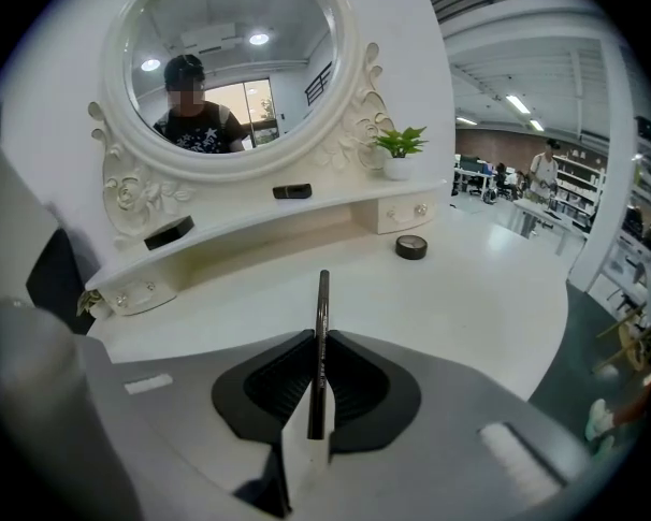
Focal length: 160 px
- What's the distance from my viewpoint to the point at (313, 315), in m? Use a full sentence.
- In this image, the depth of the point at (313, 315) is roughly 0.174 m.
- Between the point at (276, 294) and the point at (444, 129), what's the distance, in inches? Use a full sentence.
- The vector from the point at (276, 294) to the point at (444, 129) has a length of 25.3 in.
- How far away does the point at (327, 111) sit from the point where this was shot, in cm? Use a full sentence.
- From the lens, the point at (327, 111) is about 23.6 cm away.
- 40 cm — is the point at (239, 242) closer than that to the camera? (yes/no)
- yes
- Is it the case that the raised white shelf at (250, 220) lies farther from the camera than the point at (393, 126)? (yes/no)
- no
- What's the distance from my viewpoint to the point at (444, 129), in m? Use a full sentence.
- Looking through the camera, the point at (444, 129) is about 0.349 m away.
